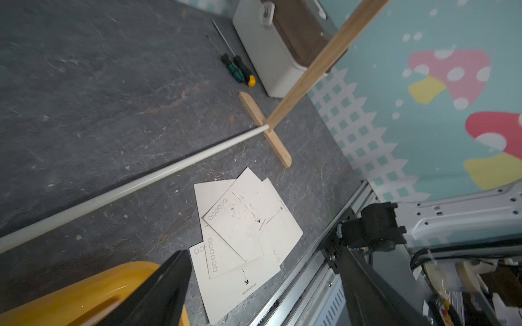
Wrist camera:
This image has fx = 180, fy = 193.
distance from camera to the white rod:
247 millimetres
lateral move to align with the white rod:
186 millimetres to the left
